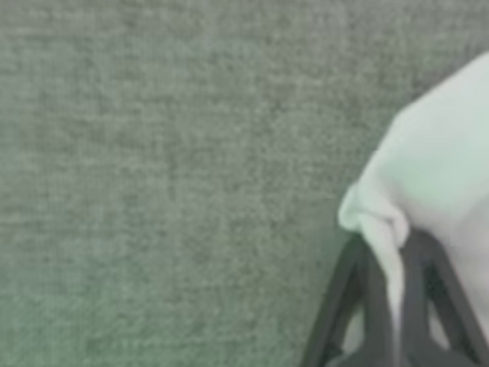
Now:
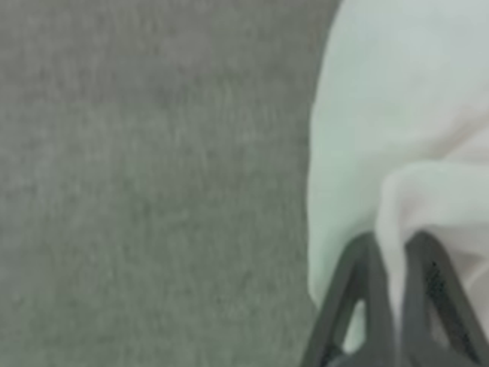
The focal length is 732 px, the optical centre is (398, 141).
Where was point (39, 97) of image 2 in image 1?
out of view
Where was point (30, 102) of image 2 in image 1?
out of view
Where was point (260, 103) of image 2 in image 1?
out of view
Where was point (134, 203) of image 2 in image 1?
out of view
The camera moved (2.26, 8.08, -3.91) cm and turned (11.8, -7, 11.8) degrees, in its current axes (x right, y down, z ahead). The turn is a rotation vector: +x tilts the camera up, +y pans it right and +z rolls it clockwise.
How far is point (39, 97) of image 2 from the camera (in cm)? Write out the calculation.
Match in image 1: out of view, so can't triangulate
Estimated depth ~ 12.4 cm
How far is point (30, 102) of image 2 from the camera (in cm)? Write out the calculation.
Match in image 1: out of view, so can't triangulate
Estimated depth ~ 12.4 cm
